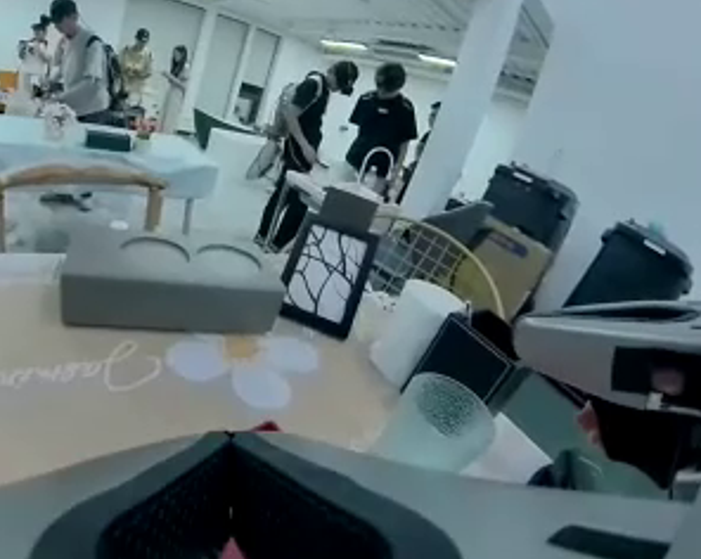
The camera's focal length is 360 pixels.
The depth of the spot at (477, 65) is 2.34 meters.
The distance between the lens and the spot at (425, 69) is 5.11 meters.
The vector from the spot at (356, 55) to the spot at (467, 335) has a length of 6.20 meters.
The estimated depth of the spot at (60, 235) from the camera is 1.73 meters.
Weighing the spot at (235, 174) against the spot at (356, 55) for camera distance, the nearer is the spot at (235, 174).
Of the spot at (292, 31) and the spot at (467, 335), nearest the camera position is the spot at (467, 335).
